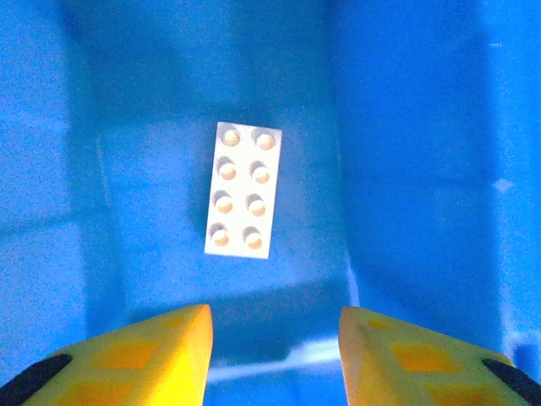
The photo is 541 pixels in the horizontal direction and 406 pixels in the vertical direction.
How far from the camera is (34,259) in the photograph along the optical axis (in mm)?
110

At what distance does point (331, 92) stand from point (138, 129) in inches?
4.11

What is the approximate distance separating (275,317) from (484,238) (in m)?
0.128

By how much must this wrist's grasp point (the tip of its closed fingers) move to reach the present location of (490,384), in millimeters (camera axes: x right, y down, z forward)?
(36, -4, -38)

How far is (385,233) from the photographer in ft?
0.457

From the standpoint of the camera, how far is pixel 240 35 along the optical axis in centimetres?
17.0

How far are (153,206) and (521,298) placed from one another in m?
0.156

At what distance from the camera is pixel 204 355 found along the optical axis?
8.4 cm

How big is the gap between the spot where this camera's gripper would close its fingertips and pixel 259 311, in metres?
0.096

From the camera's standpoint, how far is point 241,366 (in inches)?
7.32

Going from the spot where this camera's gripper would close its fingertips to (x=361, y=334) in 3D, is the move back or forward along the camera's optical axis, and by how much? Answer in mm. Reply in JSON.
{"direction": "back", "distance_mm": 20}

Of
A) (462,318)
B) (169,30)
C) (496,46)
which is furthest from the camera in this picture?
(169,30)

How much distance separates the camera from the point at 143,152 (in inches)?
6.73

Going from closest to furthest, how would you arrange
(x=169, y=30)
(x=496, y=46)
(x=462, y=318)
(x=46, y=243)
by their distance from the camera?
(x=496, y=46) → (x=462, y=318) → (x=46, y=243) → (x=169, y=30)

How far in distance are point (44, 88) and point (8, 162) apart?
41mm

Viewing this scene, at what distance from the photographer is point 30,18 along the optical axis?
0.411 feet

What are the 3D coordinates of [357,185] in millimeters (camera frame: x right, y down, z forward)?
(43, -8, 164)

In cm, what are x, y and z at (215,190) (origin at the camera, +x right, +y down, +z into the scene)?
(-2.6, -0.6, 15.7)

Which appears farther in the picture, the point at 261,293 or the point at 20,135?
the point at 261,293

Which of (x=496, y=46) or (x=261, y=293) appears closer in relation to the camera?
(x=496, y=46)

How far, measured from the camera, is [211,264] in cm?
18.0

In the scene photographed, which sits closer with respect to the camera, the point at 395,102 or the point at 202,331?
the point at 202,331

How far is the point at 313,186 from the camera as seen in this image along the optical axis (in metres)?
0.181

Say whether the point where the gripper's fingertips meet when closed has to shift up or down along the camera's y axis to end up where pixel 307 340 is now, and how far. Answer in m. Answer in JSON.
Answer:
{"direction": "down", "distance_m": 0.045}

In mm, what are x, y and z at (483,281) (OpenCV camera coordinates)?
(55, 20, 84)

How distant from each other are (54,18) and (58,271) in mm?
109

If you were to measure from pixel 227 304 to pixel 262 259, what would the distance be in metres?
0.032
